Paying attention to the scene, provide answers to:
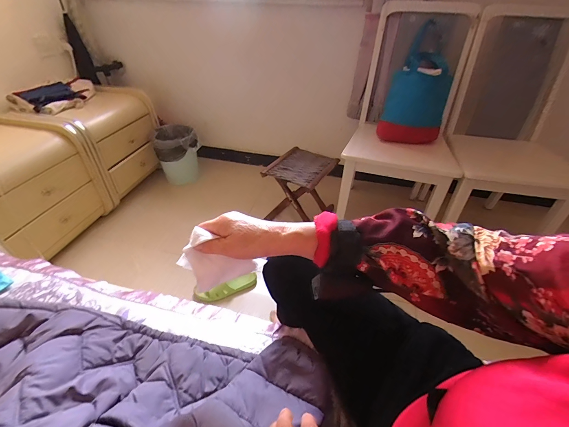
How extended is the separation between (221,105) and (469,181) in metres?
1.463

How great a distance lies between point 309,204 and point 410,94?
619 mm

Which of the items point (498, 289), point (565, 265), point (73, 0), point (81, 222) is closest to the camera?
point (565, 265)

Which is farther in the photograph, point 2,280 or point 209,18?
point 209,18

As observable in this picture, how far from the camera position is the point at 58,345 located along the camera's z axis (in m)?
0.452

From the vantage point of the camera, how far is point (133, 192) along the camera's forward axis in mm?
1530

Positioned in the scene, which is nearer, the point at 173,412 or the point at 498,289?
the point at 498,289

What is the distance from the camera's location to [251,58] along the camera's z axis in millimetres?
1554

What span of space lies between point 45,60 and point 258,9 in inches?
43.63

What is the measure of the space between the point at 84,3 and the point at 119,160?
2.837ft

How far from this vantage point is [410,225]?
0.341 m

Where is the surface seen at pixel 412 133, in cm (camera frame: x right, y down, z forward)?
(52.6, -32.6, 117.9)

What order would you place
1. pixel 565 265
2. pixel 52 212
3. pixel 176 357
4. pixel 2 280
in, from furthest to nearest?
pixel 52 212 → pixel 2 280 → pixel 176 357 → pixel 565 265

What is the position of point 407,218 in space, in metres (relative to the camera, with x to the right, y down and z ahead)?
(0.149, 0.006, 0.350)

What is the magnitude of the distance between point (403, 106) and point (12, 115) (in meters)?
1.624

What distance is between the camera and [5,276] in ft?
2.086

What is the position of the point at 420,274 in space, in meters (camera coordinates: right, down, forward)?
(0.158, 0.071, 0.333)

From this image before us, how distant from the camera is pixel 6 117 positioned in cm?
119.8

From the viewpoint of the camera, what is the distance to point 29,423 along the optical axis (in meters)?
0.336

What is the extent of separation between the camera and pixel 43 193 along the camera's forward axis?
1.063 metres

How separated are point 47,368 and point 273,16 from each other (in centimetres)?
147.8

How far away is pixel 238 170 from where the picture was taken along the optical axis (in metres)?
1.762

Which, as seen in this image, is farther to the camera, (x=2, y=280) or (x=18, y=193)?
(x=18, y=193)
